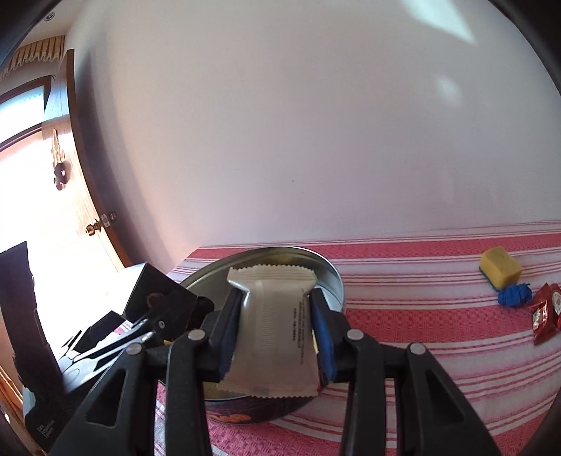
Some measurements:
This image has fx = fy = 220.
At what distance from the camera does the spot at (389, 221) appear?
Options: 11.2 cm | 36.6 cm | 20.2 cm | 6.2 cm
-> 36.6 cm
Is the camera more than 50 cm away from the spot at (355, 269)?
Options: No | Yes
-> No
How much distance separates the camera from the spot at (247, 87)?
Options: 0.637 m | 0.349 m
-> 0.349 m
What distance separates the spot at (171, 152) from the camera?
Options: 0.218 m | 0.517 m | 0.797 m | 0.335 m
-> 0.517 m
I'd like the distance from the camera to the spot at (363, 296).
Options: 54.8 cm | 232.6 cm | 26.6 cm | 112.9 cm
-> 26.6 cm
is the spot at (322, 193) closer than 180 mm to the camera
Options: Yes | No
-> No
